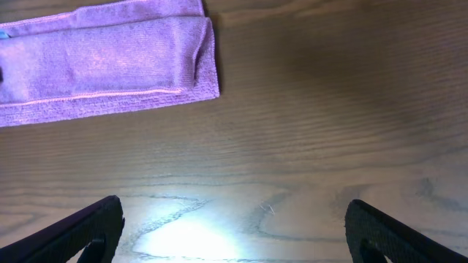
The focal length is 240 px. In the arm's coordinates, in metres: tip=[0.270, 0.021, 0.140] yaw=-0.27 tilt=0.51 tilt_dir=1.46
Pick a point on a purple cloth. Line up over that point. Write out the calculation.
Purple cloth: pixel (114, 58)
Spot straight below the gripper: (245, 174)
Offset right in the image: about -0.141 m
Offset up in the image: about 0.125 m
Image right, in the arm's axes = (cos(yaw), sin(yaw)) = (cos(-0.27), sin(-0.27)) = (0.964, -0.267)
Image up, in the arm's axes = (-sin(yaw), cos(yaw)) = (0.267, 0.964)
Move = offset right * image right + offset up * image up = -0.141 * (0.964, -0.267) + 0.125 * (0.267, 0.964) = (-0.103, 0.158) m
Target = tip + move = (0.270, 0.021) + (-0.103, 0.158) = (0.167, 0.179) m
Length of the move = sqrt((-0.103)^2 + 0.158^2) = 0.189 m
Lined up to begin with (within 0.02 m)? 0.189 >= 0.02, so no
